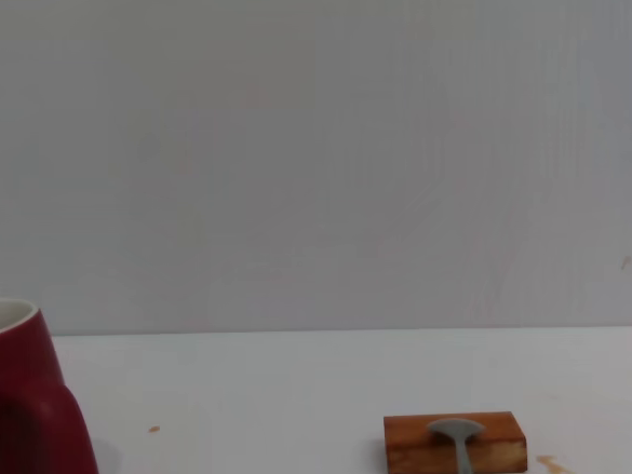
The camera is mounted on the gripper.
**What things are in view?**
A red cup-like object, an orange-brown block with a grey piece on it, a white surface and a pale grey wall are in view.

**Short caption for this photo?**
Tabletop against a plain wall

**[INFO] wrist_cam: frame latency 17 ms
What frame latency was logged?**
The logged frame latency was 17 ms.

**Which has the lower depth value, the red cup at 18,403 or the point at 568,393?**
It looks like the red cup at 18,403 is nearer.

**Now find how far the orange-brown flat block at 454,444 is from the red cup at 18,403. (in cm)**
About 17.9 cm, straight-line.

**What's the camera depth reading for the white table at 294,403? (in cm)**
Approximately 37.8 cm.

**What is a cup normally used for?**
It is normally used for holding drinks.

